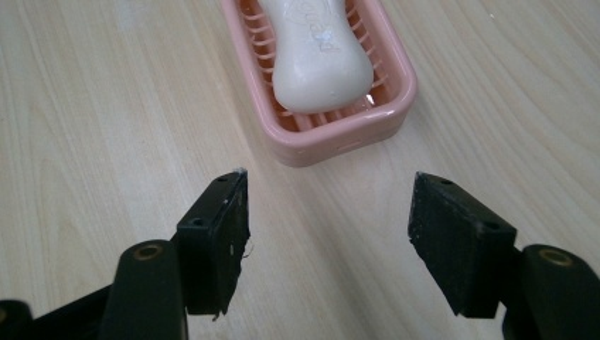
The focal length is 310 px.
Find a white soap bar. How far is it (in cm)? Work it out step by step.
Pixel: (323, 67)
Edge pixels: (276, 58), (359, 44)
Apparent size = sqrt((359 - 276)**2 + (58 - 44)**2) = 84 px
True size ~ 4.2 cm
Distance = focal length * true size / apparent size = 310 * 4.2 / 84 = 15.5 cm
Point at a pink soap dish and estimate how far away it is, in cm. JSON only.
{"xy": [307, 138], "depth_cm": 15.1}
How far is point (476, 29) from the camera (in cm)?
19.9
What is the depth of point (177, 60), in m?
0.205
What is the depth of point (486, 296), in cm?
7.0
